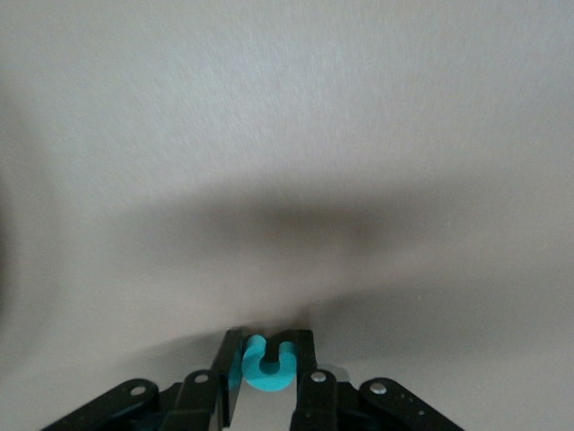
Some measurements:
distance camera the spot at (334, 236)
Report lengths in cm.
15 centimetres
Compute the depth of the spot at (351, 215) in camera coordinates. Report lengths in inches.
6 inches
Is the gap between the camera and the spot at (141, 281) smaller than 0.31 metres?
yes
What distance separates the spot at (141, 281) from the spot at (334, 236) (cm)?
9 centimetres
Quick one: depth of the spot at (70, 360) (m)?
0.16 metres
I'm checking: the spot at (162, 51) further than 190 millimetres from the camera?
no
